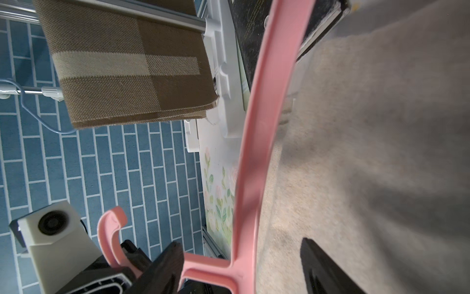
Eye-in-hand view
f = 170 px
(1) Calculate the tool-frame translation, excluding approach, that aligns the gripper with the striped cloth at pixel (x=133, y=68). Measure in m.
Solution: 0.163 m left, then 0.082 m up
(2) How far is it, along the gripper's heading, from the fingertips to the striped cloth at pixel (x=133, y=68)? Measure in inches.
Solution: 8.6 in
